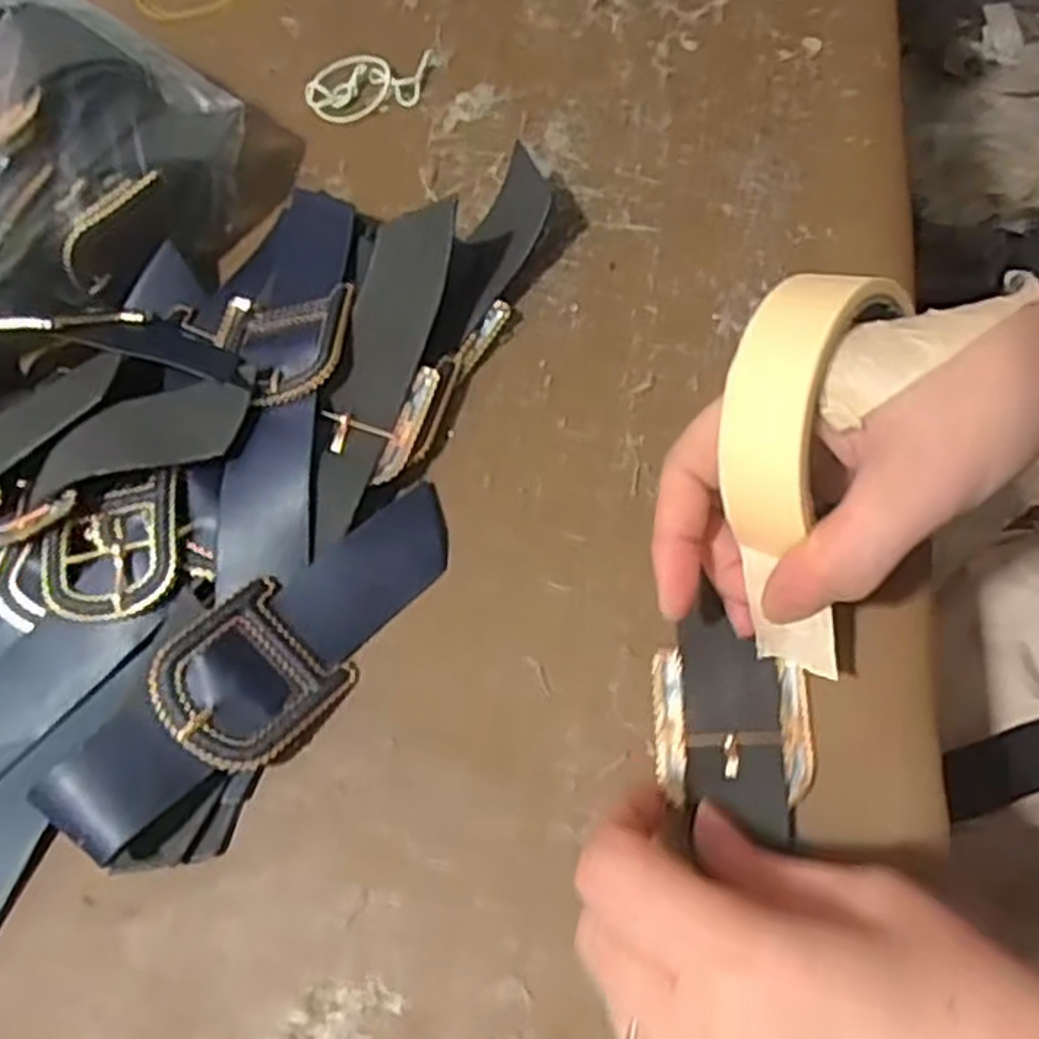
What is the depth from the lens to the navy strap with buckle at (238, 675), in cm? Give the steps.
Opposite edges: (430, 483), (91, 859)
Physical size across the view ~ 16.2 cm
Size in the image = sqrt((430 - 91)**2 + (859 - 483)**2) = 506 px
Focal length ~ 920 px
Depth = focal length * physical size / size in the image = 920 * 16.2 / 506 = 29.5 cm
